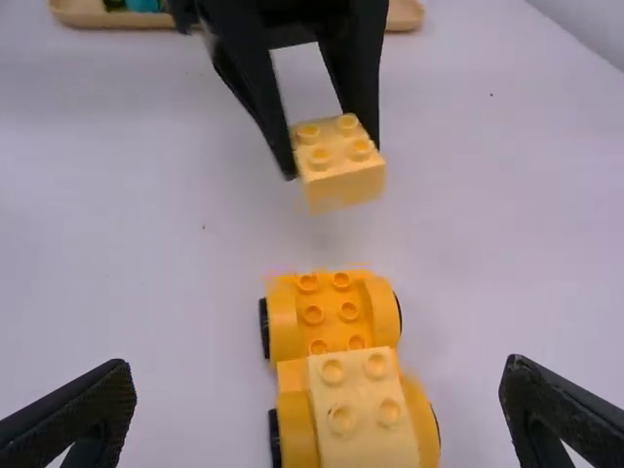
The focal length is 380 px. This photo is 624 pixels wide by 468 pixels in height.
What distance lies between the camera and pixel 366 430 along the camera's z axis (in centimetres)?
12.5

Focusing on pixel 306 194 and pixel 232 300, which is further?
pixel 232 300

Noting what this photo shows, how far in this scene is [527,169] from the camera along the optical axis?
0.284 meters

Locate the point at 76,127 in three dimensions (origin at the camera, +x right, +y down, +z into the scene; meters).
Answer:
(-0.166, -0.078, 0.265)

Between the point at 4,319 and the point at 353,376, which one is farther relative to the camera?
the point at 4,319

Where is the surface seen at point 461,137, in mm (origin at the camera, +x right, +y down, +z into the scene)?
(117, -79, 301)

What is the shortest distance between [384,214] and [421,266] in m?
0.042

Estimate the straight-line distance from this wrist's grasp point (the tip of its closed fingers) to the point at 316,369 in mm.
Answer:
41

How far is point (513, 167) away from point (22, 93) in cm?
37.2

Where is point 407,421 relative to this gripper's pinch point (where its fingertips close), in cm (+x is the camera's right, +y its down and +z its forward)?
(3.1, 2.7, 3.3)

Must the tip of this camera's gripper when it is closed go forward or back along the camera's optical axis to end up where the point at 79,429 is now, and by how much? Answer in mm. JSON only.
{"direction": "back", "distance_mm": 21}

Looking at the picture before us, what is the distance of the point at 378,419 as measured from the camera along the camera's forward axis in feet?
0.411

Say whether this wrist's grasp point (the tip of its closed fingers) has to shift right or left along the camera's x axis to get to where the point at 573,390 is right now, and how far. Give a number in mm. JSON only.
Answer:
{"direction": "right", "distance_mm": 49}

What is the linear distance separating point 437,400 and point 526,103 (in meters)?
0.297

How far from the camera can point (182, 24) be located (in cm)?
18.3

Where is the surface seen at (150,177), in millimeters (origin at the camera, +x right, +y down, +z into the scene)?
(-103, -38, 240)

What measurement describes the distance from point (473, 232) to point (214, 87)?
22.9cm

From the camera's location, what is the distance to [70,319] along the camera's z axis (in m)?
0.178

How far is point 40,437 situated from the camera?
6.5 cm

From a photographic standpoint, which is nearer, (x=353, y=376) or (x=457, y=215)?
(x=353, y=376)

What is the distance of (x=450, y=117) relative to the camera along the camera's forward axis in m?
0.318

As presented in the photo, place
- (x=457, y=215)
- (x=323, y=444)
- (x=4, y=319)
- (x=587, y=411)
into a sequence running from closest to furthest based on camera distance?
(x=587, y=411)
(x=323, y=444)
(x=4, y=319)
(x=457, y=215)

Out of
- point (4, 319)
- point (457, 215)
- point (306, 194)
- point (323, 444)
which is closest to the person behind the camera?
point (323, 444)

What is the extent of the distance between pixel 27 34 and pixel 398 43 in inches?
13.73

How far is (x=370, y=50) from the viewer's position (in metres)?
0.150

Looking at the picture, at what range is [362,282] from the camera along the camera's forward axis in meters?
0.173

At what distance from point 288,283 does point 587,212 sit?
8.85 inches
